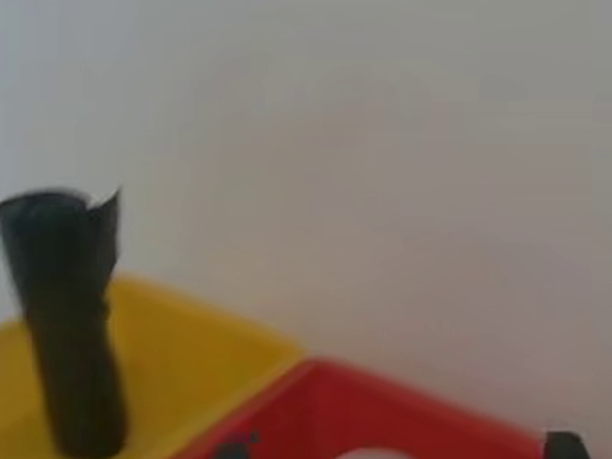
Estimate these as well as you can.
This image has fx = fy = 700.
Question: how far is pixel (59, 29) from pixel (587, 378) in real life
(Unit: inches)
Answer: 18.0 inches

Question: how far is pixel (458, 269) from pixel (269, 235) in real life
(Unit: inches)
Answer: 5.8 inches

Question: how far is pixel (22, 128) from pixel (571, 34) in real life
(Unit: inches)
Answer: 19.1 inches

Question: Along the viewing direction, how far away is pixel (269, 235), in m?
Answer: 0.505 metres

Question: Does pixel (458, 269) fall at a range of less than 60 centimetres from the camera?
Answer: yes

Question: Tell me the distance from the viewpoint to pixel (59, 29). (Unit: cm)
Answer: 56.6 centimetres

